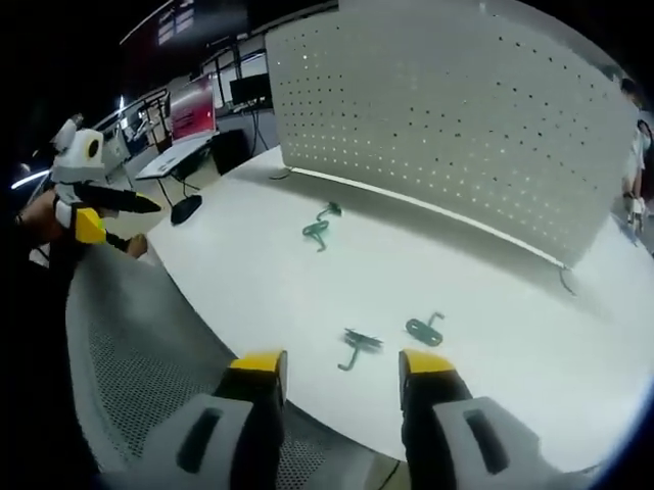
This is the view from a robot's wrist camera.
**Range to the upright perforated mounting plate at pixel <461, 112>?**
0.232 meters

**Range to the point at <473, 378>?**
0.172 meters

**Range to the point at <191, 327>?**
0.234 meters

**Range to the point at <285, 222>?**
0.373 meters

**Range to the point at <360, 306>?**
0.251 meters

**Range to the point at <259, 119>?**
1.988 meters

